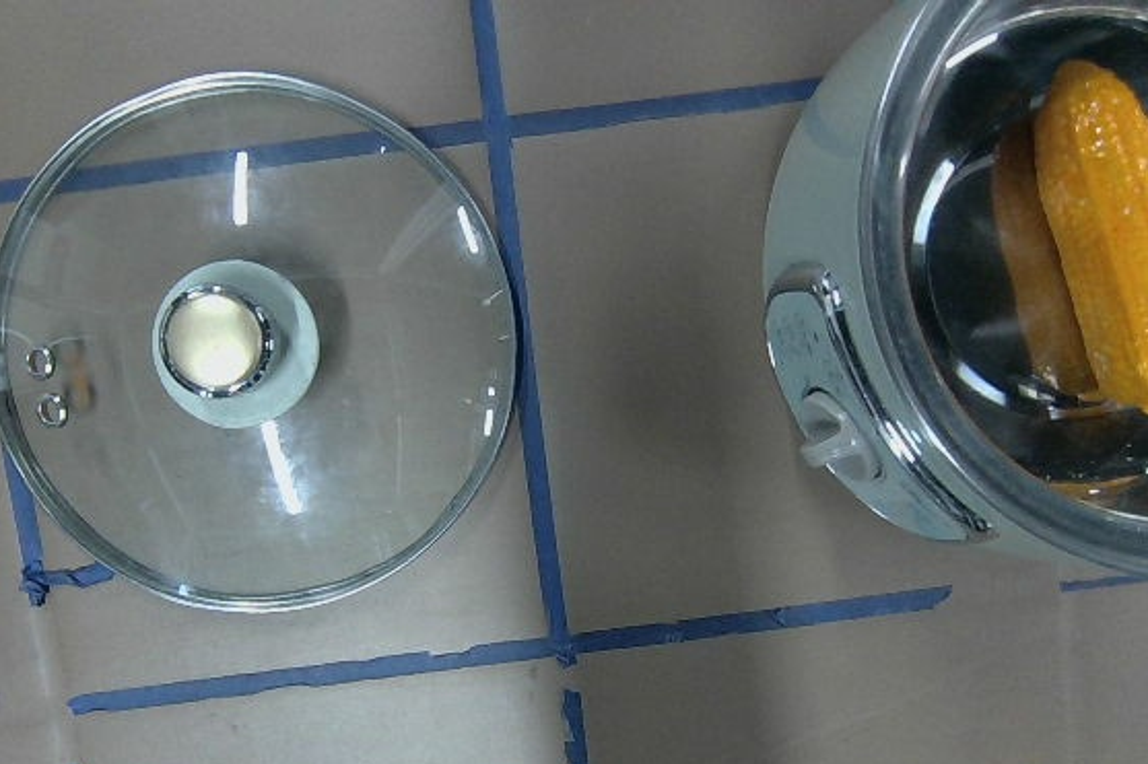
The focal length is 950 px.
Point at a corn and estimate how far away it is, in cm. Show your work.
Location: (1043, 303)
Edge pixels: (1002, 136), (1067, 391)
Span in pixels = √((1067 - 1002)² + (391 - 136)²) = 263 px
Real span ≈ 10.7 cm
Distance from the camera = focal length · real span / span in pixels = 950 · 10.7 / 263 = 38.7 cm
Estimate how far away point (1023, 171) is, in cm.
38.1
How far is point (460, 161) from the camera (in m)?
0.42
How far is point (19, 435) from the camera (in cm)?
43.0
